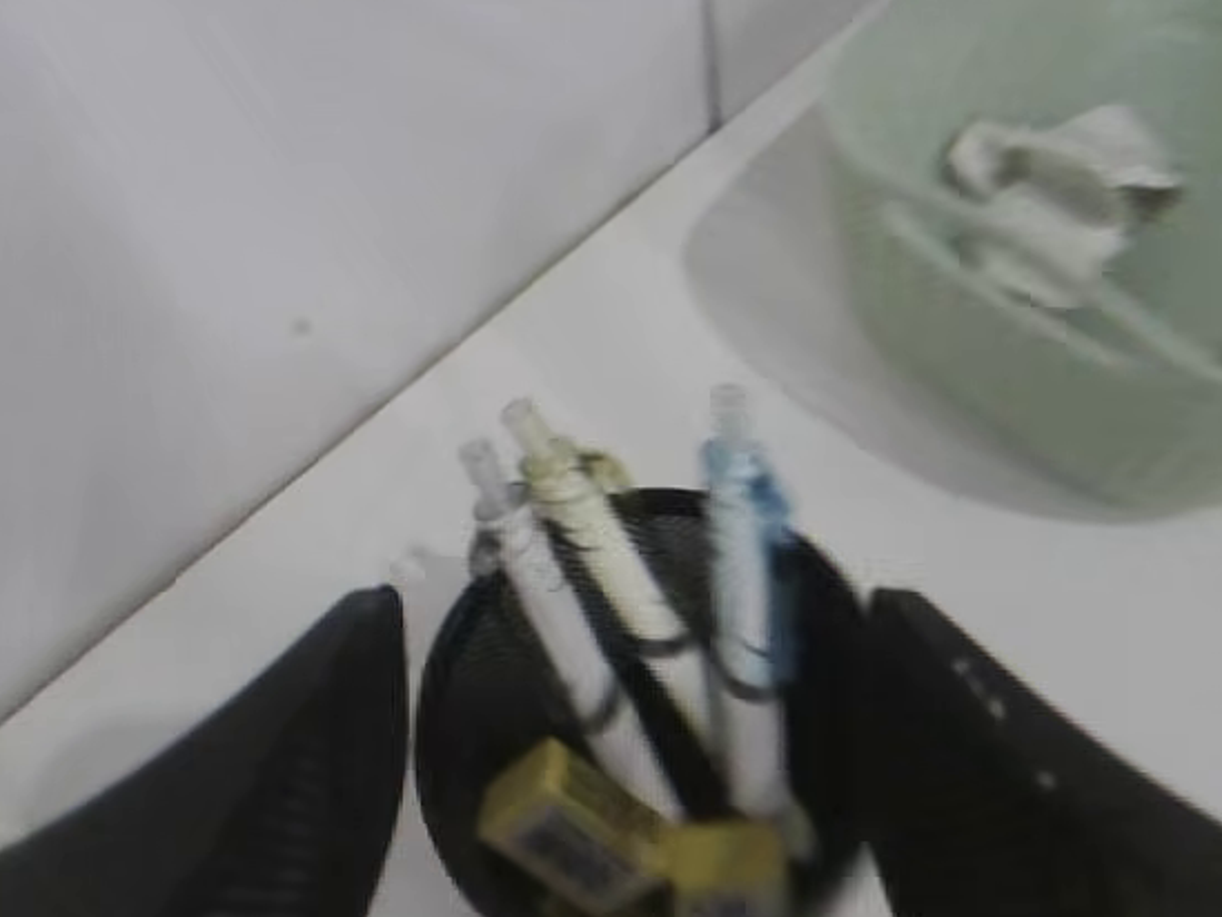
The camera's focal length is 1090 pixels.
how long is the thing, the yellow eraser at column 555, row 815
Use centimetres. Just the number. 3.2
